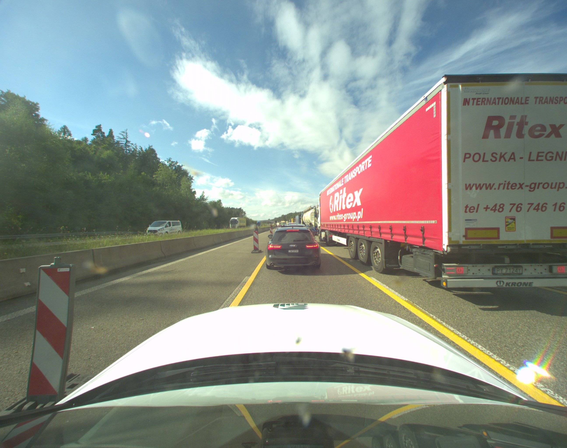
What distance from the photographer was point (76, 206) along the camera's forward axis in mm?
29404

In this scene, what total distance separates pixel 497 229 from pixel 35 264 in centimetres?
970

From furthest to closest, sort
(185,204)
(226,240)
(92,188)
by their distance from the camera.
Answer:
(185,204)
(92,188)
(226,240)

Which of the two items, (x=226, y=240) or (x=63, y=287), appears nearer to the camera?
(x=63, y=287)

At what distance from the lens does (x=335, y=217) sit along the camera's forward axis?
11798 mm

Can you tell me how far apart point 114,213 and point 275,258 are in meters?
38.2

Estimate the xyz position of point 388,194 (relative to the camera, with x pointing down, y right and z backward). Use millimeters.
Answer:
(-738, 2645, -5542)

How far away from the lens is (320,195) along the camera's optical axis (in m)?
16.7

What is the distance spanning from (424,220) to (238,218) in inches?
2842

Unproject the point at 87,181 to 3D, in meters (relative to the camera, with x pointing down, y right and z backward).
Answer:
(-6.56, -31.89, -33.87)

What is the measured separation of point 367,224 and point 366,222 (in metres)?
0.36

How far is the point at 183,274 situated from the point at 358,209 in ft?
21.1

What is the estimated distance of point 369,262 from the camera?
7.33 meters

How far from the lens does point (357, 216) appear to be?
789cm

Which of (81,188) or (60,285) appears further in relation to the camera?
(81,188)

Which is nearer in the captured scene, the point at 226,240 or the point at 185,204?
the point at 226,240

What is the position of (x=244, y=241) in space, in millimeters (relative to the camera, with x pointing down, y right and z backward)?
(1699, -3930, -19415)

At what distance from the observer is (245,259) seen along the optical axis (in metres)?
9.52

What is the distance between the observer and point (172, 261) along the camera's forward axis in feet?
29.0

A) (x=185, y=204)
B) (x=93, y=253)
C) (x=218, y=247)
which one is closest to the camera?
(x=93, y=253)

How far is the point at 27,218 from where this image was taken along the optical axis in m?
23.1

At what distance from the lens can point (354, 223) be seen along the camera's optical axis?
8295 millimetres

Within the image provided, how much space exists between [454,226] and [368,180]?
3.81 meters
